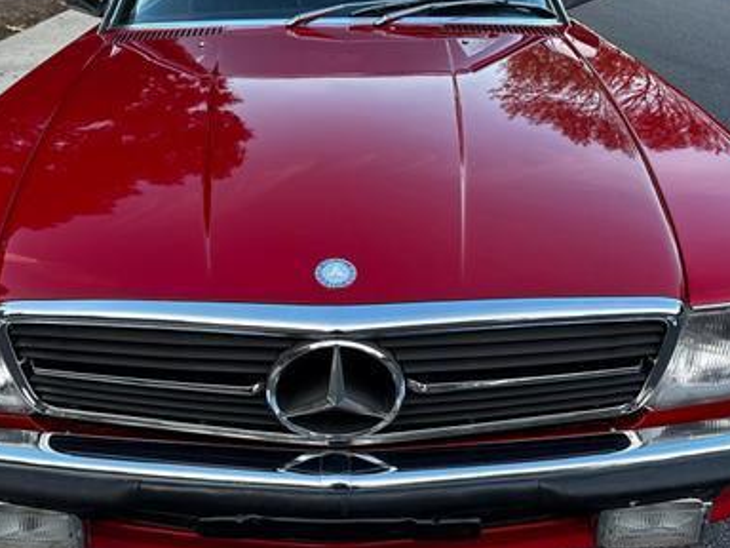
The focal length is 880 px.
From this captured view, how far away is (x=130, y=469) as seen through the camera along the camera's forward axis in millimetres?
1612

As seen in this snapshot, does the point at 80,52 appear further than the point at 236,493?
Yes

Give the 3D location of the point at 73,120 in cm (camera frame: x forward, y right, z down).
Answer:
(212, -72, -38)

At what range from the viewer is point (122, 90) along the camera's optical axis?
2.28 metres

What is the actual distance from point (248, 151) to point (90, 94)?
0.62 meters

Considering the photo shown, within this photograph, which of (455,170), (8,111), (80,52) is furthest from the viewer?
(80,52)

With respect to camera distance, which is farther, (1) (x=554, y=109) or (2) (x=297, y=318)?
(1) (x=554, y=109)

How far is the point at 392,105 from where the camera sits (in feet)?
7.07

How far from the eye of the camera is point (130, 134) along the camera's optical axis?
6.63 feet

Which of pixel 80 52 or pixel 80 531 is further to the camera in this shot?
pixel 80 52

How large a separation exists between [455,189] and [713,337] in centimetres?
56

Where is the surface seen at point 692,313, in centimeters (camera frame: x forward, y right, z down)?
(163, 60, 7)

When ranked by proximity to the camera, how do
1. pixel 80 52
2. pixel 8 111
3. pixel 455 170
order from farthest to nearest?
pixel 80 52, pixel 8 111, pixel 455 170

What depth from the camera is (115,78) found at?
7.77 feet

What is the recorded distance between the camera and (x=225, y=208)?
1713 millimetres

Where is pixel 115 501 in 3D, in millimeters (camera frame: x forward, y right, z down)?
(1606, -460, 417)

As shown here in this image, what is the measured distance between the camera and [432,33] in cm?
267

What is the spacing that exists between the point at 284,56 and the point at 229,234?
997 mm

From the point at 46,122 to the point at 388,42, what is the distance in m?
1.01

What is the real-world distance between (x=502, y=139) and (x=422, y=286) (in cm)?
59

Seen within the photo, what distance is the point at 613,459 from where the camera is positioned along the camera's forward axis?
1.65 m

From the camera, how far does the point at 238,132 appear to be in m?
2.01

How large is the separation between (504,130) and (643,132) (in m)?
0.34
